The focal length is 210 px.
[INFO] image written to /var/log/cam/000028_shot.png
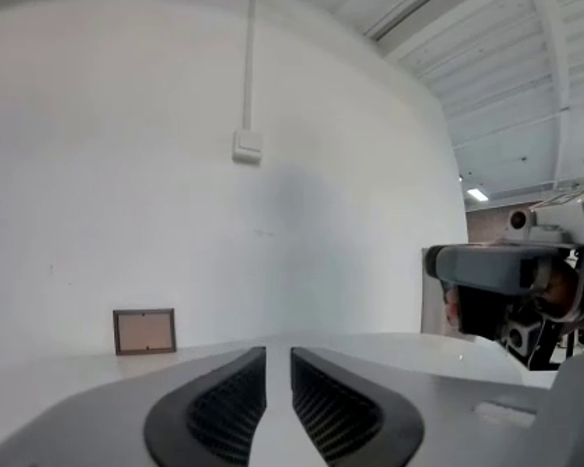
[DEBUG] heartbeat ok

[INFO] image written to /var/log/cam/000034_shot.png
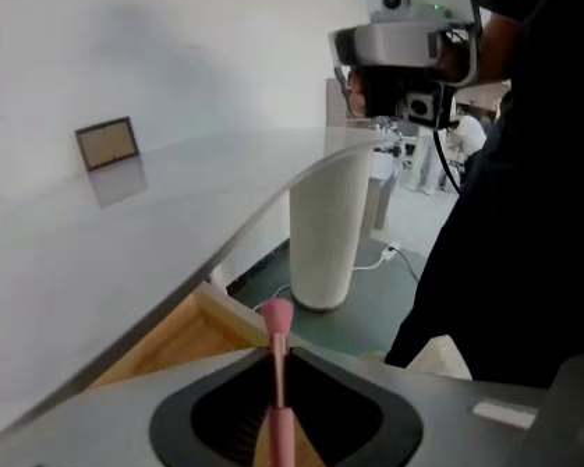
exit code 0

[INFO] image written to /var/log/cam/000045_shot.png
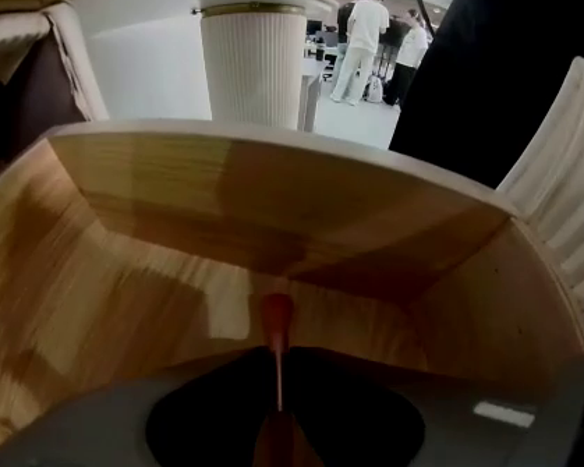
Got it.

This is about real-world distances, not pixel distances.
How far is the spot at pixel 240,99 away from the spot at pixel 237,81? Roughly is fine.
It comes to 0.05 meters.

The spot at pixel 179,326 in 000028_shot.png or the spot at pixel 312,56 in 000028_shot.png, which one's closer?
The spot at pixel 179,326 in 000028_shot.png is nearer.

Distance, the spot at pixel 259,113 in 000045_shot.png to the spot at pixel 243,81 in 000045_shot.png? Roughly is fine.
0.10 meters

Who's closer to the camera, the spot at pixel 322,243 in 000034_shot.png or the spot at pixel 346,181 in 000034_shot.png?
It looks like the spot at pixel 346,181 in 000034_shot.png is nearer.

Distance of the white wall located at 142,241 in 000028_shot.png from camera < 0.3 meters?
no

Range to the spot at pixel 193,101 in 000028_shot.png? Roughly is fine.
About 0.62 meters.

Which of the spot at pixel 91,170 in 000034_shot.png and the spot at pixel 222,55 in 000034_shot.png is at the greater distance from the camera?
The spot at pixel 222,55 in 000034_shot.png is more distant.

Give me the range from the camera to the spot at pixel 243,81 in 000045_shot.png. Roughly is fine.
It's 0.49 meters away.

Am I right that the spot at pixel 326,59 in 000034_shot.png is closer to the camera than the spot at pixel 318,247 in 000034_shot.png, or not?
no

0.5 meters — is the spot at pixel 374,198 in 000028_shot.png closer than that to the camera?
no

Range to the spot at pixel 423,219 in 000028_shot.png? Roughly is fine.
Looks like 1.16 meters.

